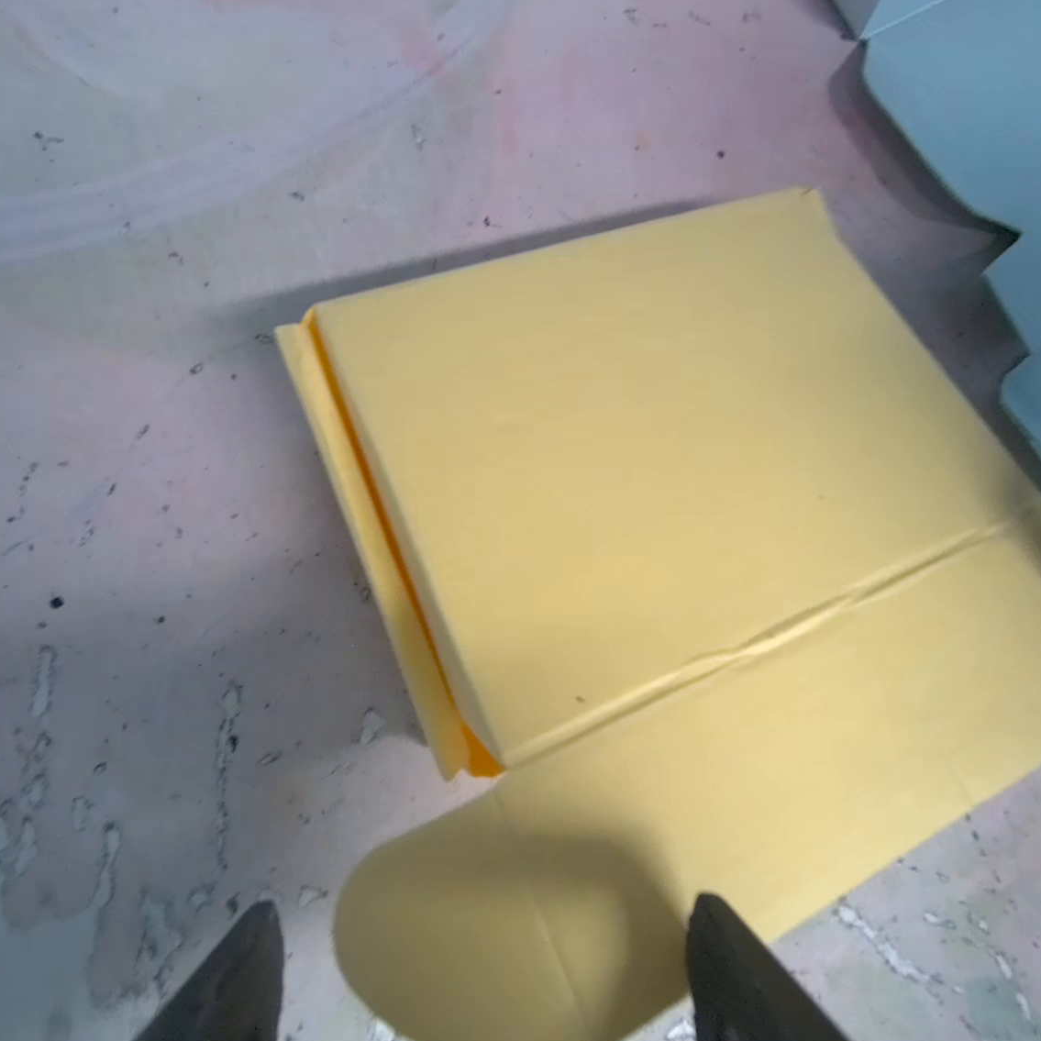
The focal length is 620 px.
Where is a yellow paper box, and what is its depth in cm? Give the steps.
Location: (734, 601)
Opposite edges: (625, 229), (797, 921)
Apparent size = √((797 - 625)² + (921 - 229)²) = 713 px
Physical size ≈ 15.3 cm
Depth = focal length · physical size / apparent size = 620 · 15.3 / 713 = 13.3 cm
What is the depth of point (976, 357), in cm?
24.6
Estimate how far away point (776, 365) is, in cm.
15.3
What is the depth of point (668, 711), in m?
0.113
